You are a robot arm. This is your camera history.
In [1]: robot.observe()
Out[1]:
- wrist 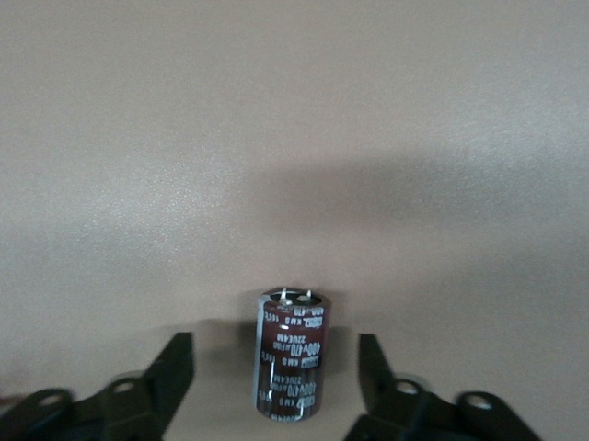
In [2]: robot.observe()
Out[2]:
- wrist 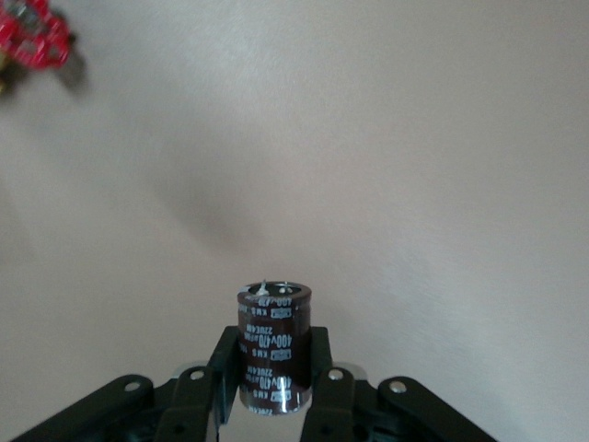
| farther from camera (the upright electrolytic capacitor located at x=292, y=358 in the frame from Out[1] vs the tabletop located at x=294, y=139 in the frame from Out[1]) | tabletop |
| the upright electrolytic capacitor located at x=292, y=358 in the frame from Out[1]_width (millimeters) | 27 |
